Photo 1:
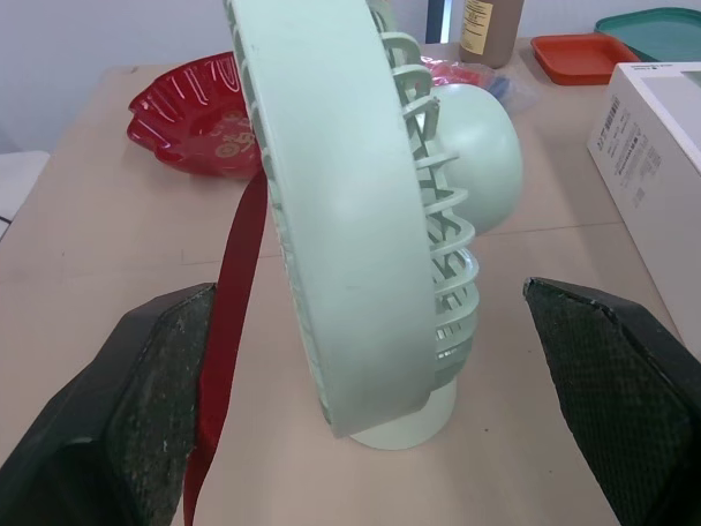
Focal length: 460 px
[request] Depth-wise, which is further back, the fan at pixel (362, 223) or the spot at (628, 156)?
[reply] spot at (628, 156)
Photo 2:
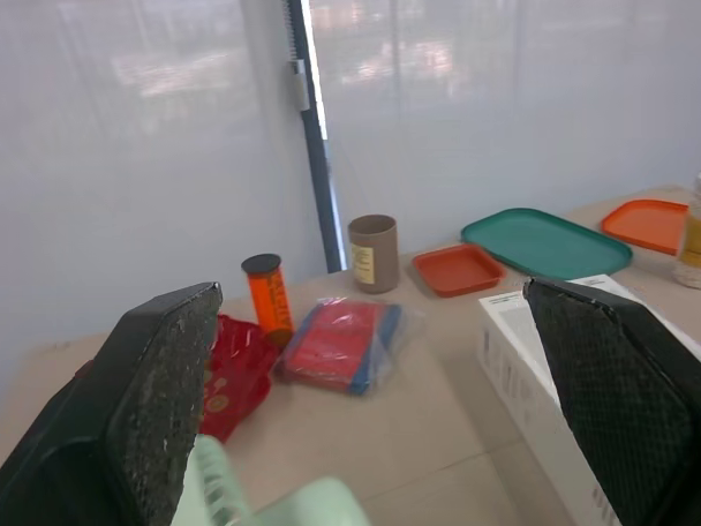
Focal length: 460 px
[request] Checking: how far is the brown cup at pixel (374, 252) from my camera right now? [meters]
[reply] 0.729
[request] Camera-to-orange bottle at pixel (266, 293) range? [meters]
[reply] 0.620
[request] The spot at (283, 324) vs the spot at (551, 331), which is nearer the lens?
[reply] spot at (551, 331)
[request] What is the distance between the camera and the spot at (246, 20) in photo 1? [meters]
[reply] 0.081
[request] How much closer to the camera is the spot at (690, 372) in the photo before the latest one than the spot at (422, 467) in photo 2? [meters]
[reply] 0.384
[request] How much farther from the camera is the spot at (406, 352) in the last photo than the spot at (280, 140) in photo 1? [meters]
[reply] 0.523
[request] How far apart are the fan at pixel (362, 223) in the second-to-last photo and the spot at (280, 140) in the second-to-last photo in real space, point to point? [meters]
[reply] 0.020
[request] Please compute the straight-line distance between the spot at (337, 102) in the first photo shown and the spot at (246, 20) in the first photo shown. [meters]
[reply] 0.022
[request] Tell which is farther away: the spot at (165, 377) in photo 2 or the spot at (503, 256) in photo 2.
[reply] spot at (503, 256) in photo 2
